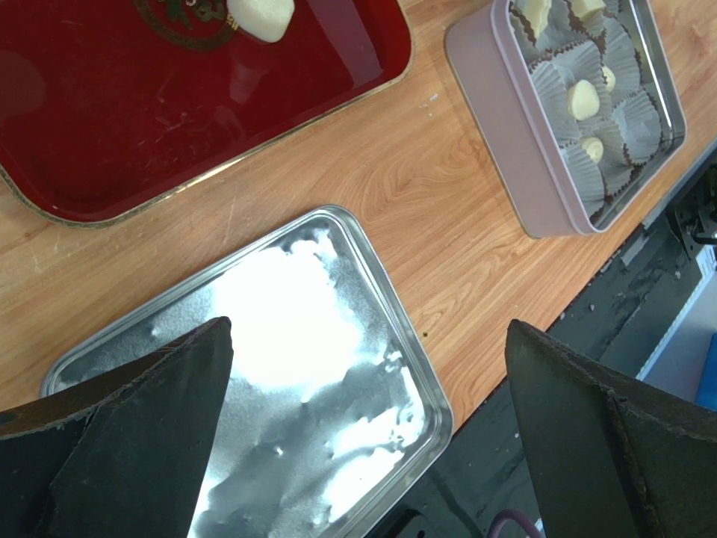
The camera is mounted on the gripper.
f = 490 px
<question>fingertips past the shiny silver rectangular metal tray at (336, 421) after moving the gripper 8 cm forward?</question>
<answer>yep</answer>
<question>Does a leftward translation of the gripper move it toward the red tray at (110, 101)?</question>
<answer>yep</answer>
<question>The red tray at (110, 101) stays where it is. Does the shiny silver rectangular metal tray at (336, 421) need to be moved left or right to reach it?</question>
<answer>left</answer>
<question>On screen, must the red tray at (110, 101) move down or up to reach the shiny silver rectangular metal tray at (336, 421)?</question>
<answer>down</answer>
